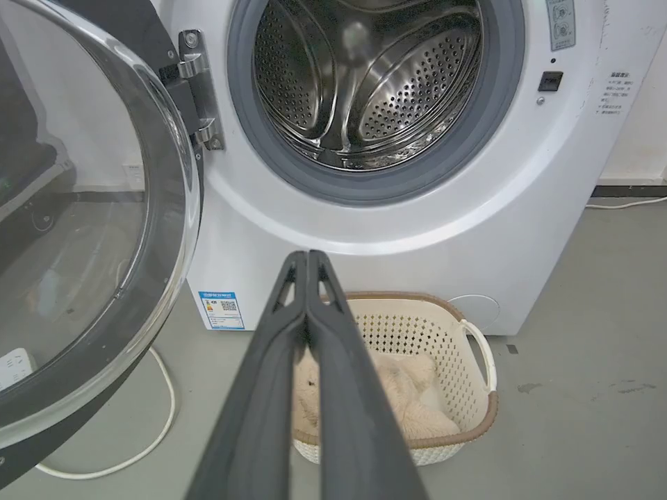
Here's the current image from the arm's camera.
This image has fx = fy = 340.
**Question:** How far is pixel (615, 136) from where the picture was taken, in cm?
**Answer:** 40.8

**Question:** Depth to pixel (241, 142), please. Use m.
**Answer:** 0.443

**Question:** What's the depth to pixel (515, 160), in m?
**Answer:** 0.450

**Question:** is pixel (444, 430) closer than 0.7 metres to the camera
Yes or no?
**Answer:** yes

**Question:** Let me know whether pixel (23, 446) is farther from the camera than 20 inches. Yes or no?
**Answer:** no

